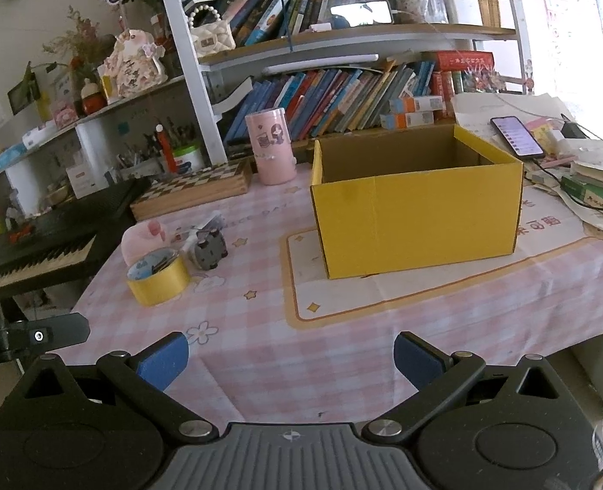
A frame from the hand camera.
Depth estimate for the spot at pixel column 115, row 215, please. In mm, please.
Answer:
686 mm, roughly.
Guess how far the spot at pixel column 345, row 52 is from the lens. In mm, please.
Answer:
811 mm, roughly.
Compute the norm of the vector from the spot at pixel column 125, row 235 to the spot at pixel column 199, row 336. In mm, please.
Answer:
It's about 235 mm.
